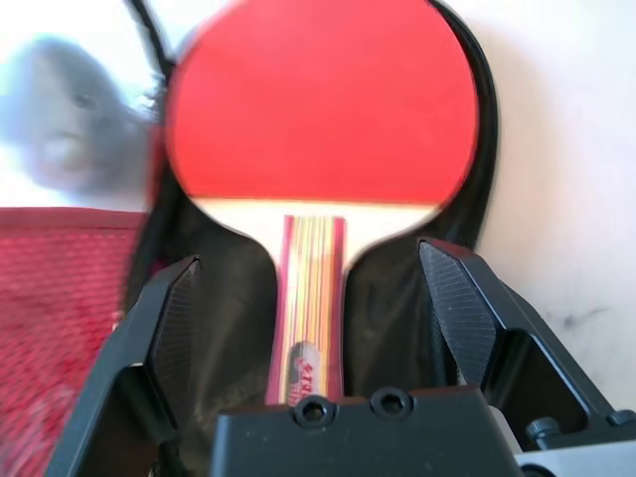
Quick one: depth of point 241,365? 7.3in
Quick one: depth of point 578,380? 2.6in
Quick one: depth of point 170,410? 3.3in
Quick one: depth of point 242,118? 8.0in
